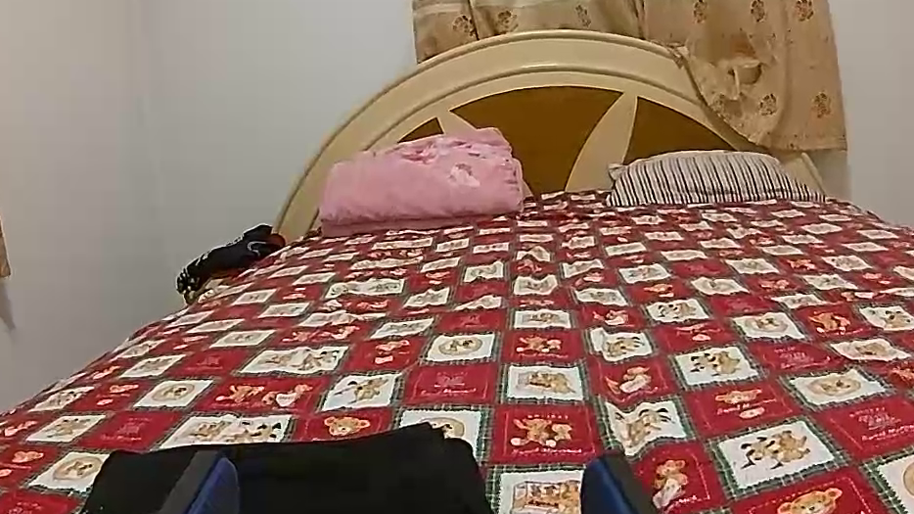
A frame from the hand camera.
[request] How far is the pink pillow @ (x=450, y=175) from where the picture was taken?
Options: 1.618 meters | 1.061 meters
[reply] 1.618 meters
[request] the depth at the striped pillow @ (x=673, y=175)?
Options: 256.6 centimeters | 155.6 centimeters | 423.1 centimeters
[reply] 155.6 centimeters
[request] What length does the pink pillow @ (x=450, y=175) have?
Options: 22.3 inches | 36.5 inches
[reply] 22.3 inches
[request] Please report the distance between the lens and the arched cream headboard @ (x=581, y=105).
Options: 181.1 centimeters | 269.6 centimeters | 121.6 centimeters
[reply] 181.1 centimeters
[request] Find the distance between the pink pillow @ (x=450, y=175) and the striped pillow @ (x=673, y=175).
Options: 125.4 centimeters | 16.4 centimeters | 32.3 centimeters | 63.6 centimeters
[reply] 63.6 centimeters
